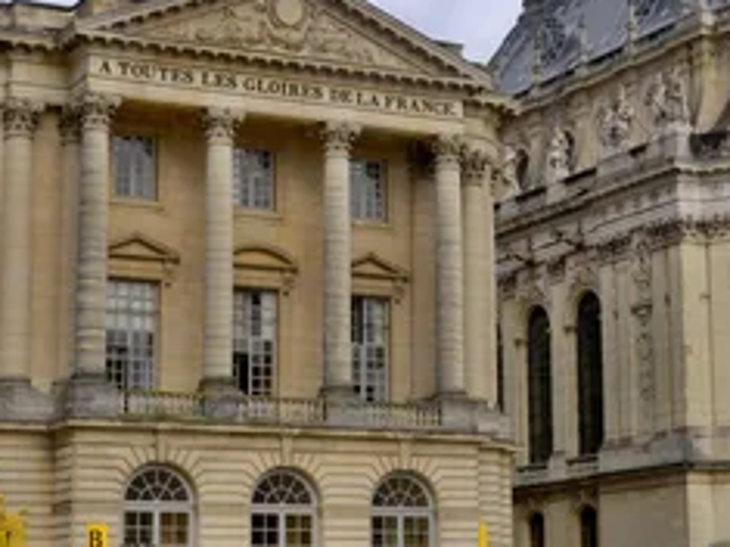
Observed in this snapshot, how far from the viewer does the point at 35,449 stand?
45950 mm

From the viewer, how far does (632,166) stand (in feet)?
203

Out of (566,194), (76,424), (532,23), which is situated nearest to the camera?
(76,424)

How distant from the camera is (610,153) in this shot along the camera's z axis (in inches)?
2556

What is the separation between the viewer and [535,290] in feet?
222

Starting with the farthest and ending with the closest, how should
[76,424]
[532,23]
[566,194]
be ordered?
[532,23] > [566,194] > [76,424]

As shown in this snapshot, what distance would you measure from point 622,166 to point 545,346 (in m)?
7.60

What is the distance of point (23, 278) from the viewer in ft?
154

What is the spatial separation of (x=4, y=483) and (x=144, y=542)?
3.15 m

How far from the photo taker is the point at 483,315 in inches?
2049

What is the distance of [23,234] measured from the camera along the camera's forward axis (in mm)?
46869

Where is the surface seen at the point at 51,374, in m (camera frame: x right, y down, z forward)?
(-6.74, 2.16, 47.05)

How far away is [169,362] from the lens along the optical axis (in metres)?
48.5

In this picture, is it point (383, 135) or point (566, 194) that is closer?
point (383, 135)

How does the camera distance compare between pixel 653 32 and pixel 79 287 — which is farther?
pixel 653 32

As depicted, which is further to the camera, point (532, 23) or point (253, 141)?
point (532, 23)

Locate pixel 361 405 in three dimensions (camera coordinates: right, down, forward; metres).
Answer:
(-0.06, 2.93, 48.11)

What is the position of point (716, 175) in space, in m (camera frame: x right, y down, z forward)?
(9.86, -2.74, 59.93)

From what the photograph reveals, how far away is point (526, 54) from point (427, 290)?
92.7 feet

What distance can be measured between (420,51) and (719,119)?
14.9 metres

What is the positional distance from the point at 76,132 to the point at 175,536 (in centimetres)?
904

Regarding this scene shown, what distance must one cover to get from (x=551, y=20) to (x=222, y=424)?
34397 millimetres

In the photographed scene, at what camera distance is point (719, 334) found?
2340 inches
